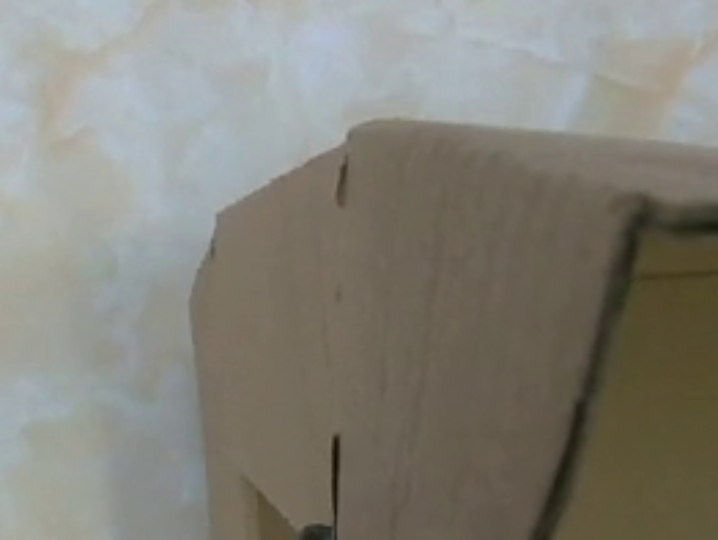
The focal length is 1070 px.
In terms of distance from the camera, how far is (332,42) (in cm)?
37.6

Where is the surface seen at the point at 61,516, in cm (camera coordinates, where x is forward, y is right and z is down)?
(32.1, -9.1, 7.6)

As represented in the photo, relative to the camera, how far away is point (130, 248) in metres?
0.35

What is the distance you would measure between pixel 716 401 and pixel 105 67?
0.745ft

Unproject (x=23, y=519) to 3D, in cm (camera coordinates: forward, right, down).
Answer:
(32.0, -10.3, 7.6)

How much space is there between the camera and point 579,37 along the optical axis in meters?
0.39

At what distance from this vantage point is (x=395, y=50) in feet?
1.24

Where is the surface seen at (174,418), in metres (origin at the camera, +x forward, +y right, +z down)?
(0.334, -0.058, 0.047)

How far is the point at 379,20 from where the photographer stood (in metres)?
0.38

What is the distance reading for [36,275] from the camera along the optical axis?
341 mm

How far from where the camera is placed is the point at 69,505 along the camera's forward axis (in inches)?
12.70

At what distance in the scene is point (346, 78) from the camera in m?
0.37

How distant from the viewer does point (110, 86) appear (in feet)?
1.19
